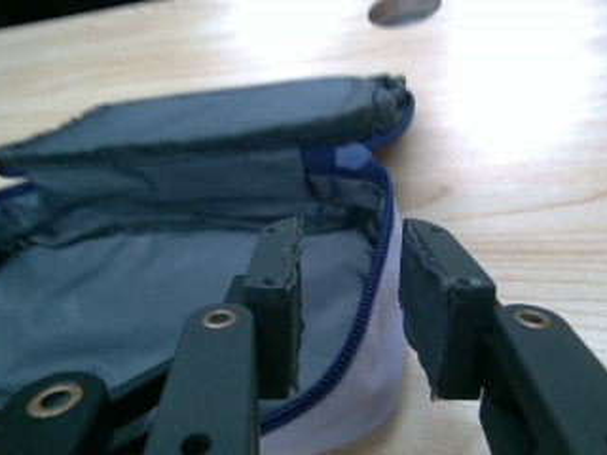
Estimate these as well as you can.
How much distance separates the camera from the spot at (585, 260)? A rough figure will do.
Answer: approximately 0.14 meters
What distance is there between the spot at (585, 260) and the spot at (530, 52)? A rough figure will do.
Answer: approximately 0.13 meters
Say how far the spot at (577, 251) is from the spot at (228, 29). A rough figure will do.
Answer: approximately 0.30 meters
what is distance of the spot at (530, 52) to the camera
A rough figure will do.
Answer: approximately 0.22 meters
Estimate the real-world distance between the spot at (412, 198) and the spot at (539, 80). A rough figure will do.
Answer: approximately 0.10 meters
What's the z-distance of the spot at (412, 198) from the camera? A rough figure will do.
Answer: approximately 0.18 meters
